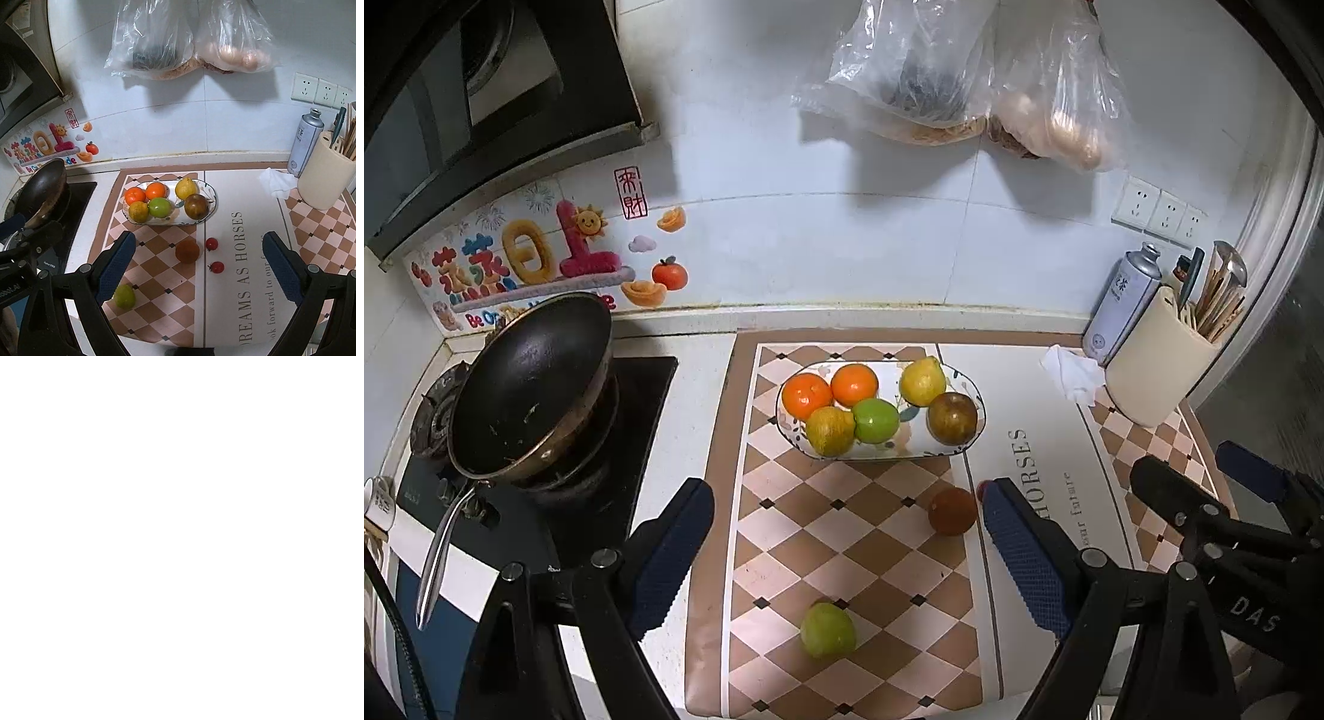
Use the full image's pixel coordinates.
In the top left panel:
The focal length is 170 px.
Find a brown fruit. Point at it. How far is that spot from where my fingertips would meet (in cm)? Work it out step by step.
Where the fingertips would meet: pixel (200, 233), depth: about 12.9 cm
Brown fruit: pixel (187, 250), depth: about 35.3 cm
Forward = object depth - fingertip depth = 35.3 - 12.9 = 22.4 cm
Right of the fingertips: about -2.6 cm
Down from the fingertips: about 10.6 cm
Total distance = sqrt(forward^2 + right^2 + down^2) = sqrt(22.4^2 + (-2.6)^2 + 10.6^2) = 24.9 cm
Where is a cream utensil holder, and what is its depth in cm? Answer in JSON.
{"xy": [327, 180], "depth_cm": 36.2}
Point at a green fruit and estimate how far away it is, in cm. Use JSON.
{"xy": [124, 296], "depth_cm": 27.9}
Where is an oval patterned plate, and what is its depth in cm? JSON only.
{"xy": [213, 191], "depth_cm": 47.7}
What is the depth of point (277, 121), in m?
0.475
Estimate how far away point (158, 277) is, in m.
0.351
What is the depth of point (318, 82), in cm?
34.5
